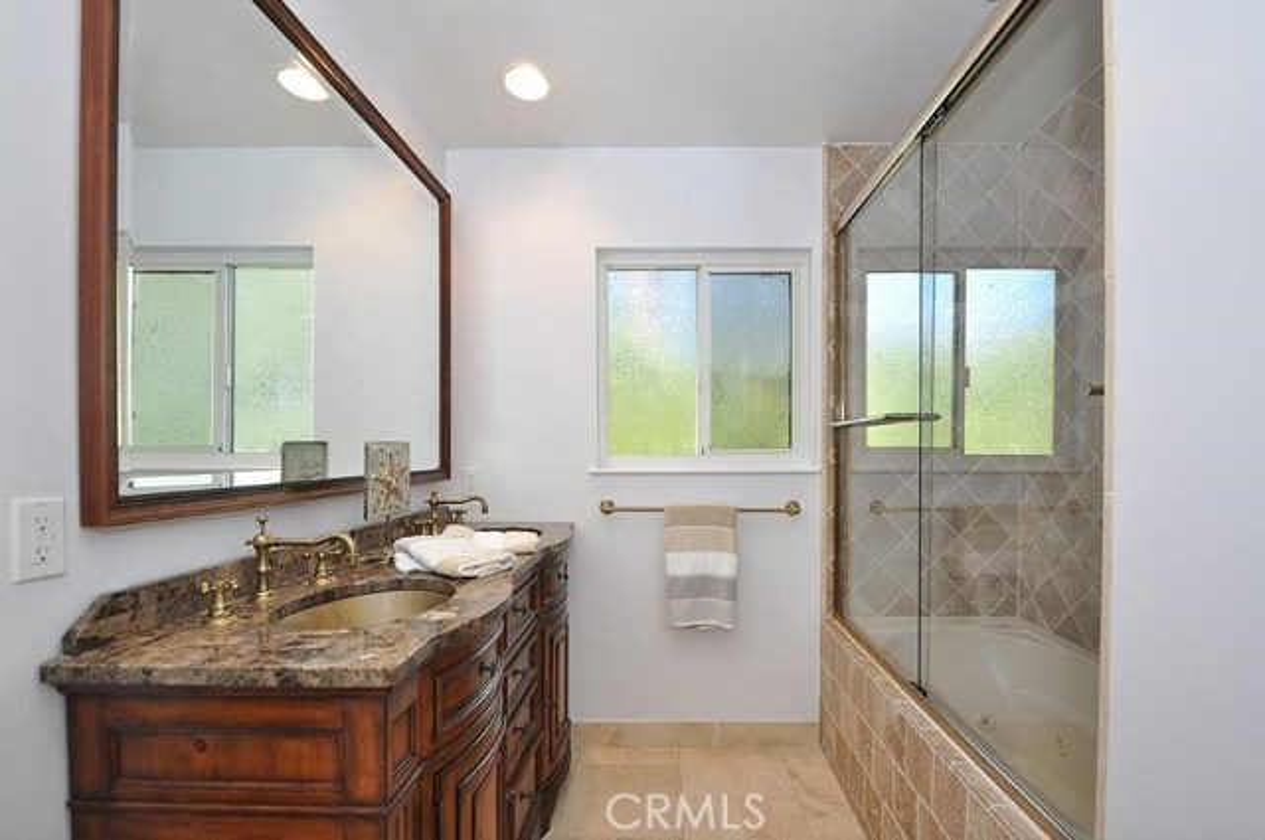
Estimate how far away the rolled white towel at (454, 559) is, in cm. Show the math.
Opposite edges: (392, 553), (515, 560)
Actual span: about 31.0 cm
Span in pixels = sqrt((515 - 392)^2 + (560 - 553)^2) = 123 px
Focal length: about 580 px
Depth = focal length * actual span / span in pixels = 580 * 31.0 / 123 = 146.2 cm
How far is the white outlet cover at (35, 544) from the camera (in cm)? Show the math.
Opposite edges: (37, 497), (37, 580)
Actual span: about 11.9 cm
Span in pixels = 580 - 497 = 83 px
Depth = focal length * actual span / span in pixels = 580 * 11.9 / 83 = 83.2 cm
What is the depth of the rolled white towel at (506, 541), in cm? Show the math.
Opposite edges: (473, 539), (540, 539)
Actual span: about 20.1 cm
Span in pixels = 540 - 473 = 67 px
Depth = focal length * actual span / span in pixels = 580 * 20.1 / 67 = 174.0 cm
